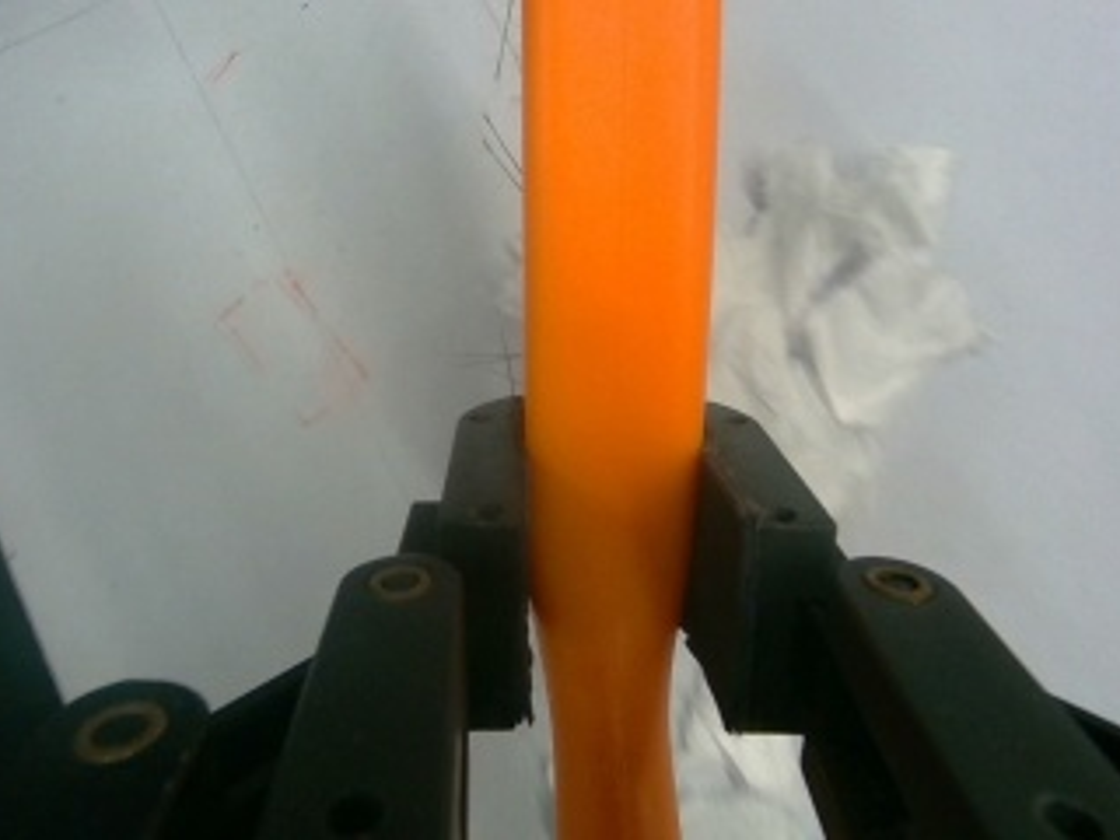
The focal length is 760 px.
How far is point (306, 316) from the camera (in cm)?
22.5
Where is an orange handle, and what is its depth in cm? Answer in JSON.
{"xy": [621, 54], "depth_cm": 7.7}
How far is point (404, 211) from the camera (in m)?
0.231
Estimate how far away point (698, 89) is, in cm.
8.0
